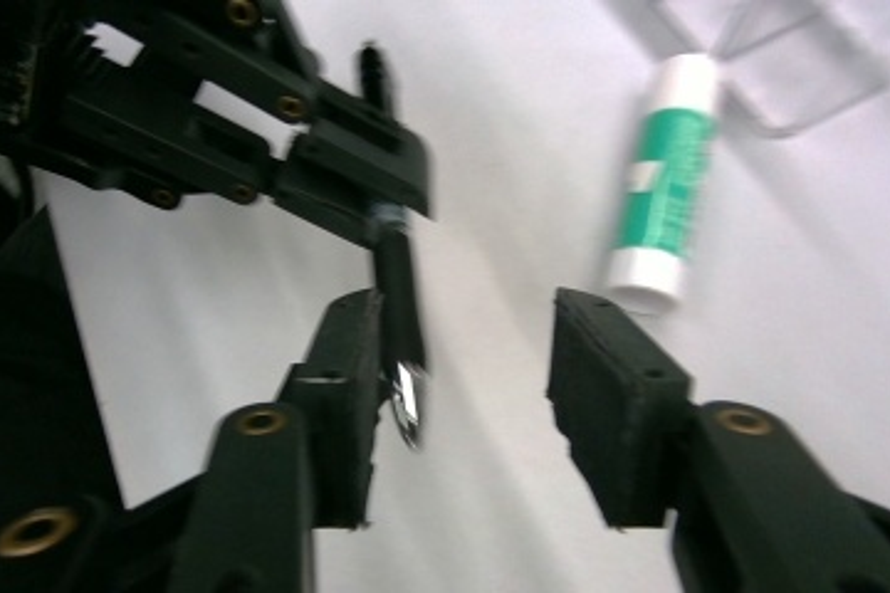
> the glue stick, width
23 millimetres
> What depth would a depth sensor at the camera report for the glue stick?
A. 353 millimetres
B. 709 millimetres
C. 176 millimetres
C. 176 millimetres
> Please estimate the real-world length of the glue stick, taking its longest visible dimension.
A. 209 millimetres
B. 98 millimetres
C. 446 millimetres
B. 98 millimetres
